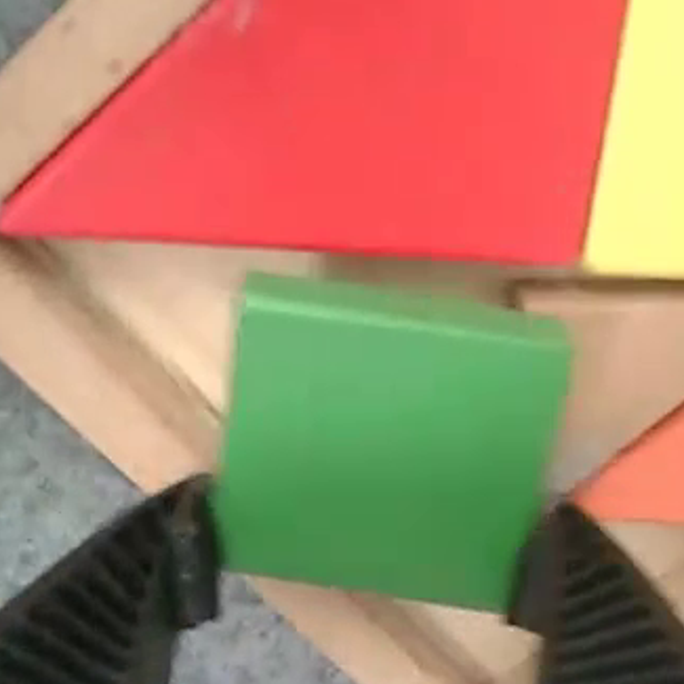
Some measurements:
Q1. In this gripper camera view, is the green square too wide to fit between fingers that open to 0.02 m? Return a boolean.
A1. True

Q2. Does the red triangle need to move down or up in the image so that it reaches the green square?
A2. Down.

